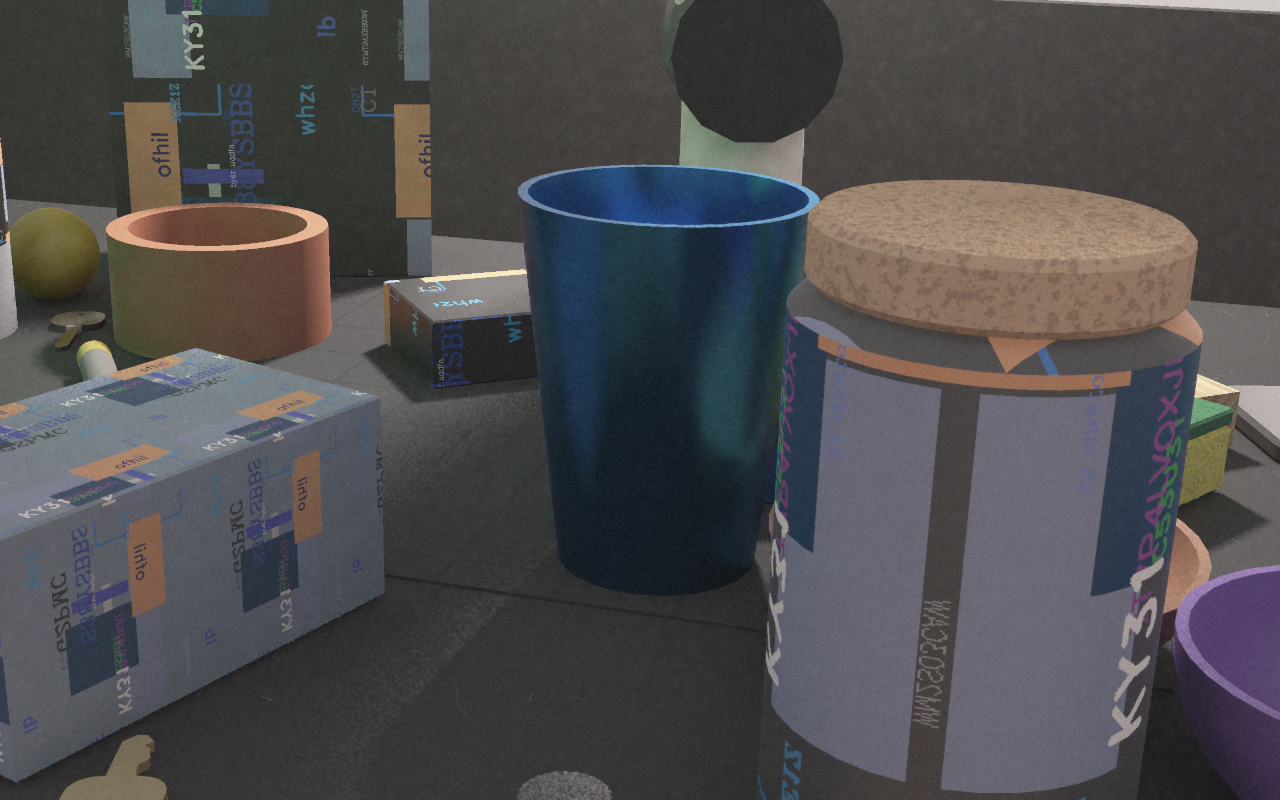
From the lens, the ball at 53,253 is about 75.7 cm away.
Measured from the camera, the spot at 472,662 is 45.3 cm away.
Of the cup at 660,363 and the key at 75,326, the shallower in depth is the cup.
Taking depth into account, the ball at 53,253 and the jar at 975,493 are 56.5 cm apart.
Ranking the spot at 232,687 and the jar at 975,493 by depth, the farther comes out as the spot at 232,687.
